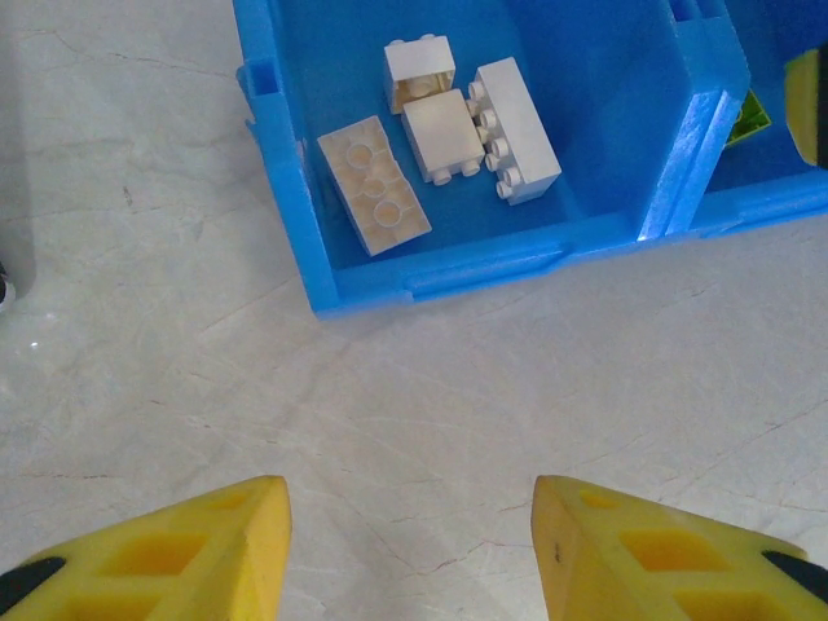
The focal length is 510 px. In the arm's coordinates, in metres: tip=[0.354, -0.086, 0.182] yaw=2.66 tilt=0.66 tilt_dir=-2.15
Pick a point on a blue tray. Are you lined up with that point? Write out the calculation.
Blue tray: pixel (639, 83)
Going straight down, the gripper lands at: (383, 450)
Gap right in the image: about 0.095 m
Gap up in the image: about 0.140 m
Image right, in the arm's axes = (cos(yaw), sin(yaw)) = (cos(2.66), sin(2.66)) = (-0.886, 0.463)
Image up, in the arm's axes = (-sin(yaw), cos(yaw)) = (-0.463, -0.886)
Move = gap right * image right + gap up * image up = 0.095 * (-0.886, 0.463) + 0.140 * (-0.463, -0.886) = (-0.149, -0.080) m
Goal = tip + move = (0.354, -0.086) + (-0.149, -0.080) = (0.205, -0.166) m
Distance to move = sqrt((-0.149)^2 + (-0.080)^2) = 0.169 m
Lined up (within 0.02 m)? 0.169 >= 0.02, so no
